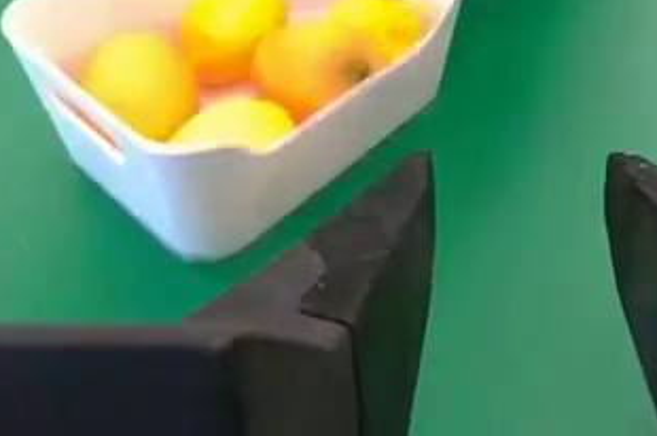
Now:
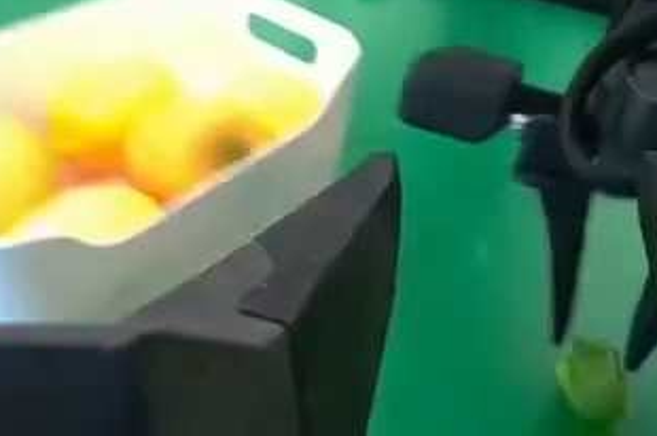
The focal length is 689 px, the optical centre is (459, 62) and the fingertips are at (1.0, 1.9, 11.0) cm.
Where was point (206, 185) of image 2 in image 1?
[333, 102]
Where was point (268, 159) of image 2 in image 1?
[383, 81]
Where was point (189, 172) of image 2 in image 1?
[319, 86]
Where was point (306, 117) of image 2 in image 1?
[417, 39]
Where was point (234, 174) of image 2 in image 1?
[355, 94]
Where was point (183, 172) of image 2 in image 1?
[313, 86]
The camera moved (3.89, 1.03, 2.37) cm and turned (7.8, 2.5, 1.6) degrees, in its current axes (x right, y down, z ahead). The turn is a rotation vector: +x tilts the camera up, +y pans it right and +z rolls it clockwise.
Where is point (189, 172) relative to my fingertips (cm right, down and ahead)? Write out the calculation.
In image 1: (319, 86)
Lens distortion: small
Corrected for the turn = (319, 86) rotated by (-7.8, -2.5, -1.6) degrees = (287, 186)
Disparity in x = 287 - 189 = 98 px
Pixels from centre = 287 - 459 = -172 px
Depth = (focal length * move right - pixels from centre * move ahead) / disparity = (689 * 3.89 - (-172) * 2.37) / 98 = (2680.21 - (-407.64)) / 98 = 3087.85 / 98 = 31.5 cm
Right of the camera = (x - centre x) * depth / focal length = (189 - 459) * 31.5 / 689 = -12.3 cm
Down from the camera = (y - centre y) * depth / focal length = (172 - 62) * 31.5 / 689 = 5.0 cm
Offset = (right, down, depth) - fingertips = (-12.3, 5.0, 31.5) - (1.0, 1.9, 11.0) = (-13.3, 3.1, 20.5) cm
Would closing now pinch that exact spot? no
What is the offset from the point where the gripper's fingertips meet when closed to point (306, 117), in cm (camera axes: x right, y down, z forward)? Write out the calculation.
In image 1: (417, 39)
Lens distortion: small
Corrected for the turn = (417, 39) rotated by (-7.8, -2.5, -1.6) degrees = (387, 135)
Disparity in x = 387 - 306 = 81 px
Pixels from centre = 387 - 459 = -72 px
Depth = (focal length * move right - pixels from centre * move ahead) / disparity = (689 * 3.89 - (-72) * 2.37) / 81 = (2680.21 - (-170.64)) / 81 = 2850.85 / 81 = 35.2 cm
Right of the camera = (x - centre x) * depth / focal length = (306 - 459) * 35.2 / 689 = -7.8 cm
Down from the camera = (y - centre y) * depth / focal length = (117 - 62) * 35.2 / 689 = 2.8 cm
Offset = (right, down, depth) - fingertips = (-7.8, 2.8, 35.2) - (1.0, 1.9, 11.0) = (-8.8, 0.9, 24.2) cm
Would closing now pinch that exact spot? no
